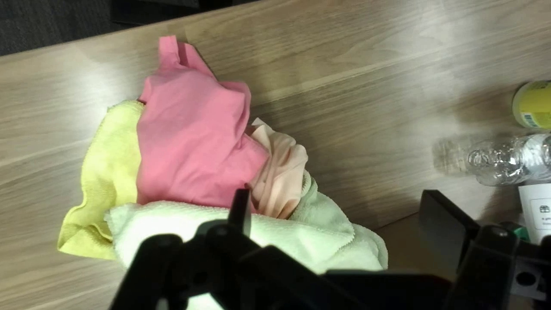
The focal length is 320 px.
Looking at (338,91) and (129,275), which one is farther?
(338,91)

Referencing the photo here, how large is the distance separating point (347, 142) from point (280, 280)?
0.358m

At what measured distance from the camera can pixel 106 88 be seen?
364 millimetres

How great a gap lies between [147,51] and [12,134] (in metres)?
0.175

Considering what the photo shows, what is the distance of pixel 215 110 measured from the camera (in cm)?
25.7

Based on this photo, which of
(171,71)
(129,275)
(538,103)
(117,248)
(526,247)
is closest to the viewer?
(129,275)

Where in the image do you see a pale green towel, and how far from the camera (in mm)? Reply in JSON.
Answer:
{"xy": [318, 241], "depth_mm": 261}

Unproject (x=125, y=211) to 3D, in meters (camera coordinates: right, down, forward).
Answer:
(-0.127, 0.046, 0.266)

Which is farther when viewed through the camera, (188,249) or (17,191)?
(17,191)

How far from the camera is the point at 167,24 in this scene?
369mm

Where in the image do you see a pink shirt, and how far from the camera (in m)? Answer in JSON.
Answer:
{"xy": [194, 138], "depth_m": 0.257}

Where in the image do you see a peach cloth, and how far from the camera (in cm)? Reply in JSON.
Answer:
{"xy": [284, 172], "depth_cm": 27.2}

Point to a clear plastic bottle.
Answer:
(507, 159)

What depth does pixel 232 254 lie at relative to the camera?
10.1 centimetres

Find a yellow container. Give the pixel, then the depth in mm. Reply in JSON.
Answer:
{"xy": [533, 105], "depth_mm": 430}

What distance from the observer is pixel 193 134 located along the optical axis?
0.257 meters

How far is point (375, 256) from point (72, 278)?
0.354m

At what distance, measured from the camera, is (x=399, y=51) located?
1.386ft

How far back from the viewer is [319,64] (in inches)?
15.98

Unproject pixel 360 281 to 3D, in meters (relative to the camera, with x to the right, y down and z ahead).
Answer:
(0.025, 0.036, 0.092)

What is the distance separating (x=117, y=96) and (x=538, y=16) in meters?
0.579

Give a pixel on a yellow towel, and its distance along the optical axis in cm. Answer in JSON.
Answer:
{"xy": [107, 172], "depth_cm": 32.4}

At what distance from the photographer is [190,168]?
10.27 inches
